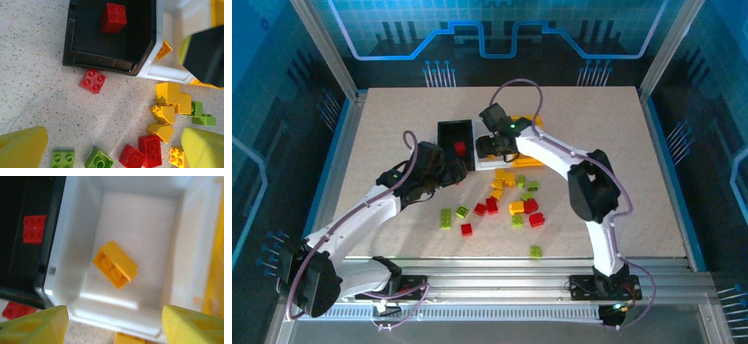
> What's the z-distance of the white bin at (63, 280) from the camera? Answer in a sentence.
In this image, the depth of the white bin at (63, 280) is roughly 5.1 inches.
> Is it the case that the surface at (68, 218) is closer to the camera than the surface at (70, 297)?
Yes.
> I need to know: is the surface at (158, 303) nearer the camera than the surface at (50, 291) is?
No.
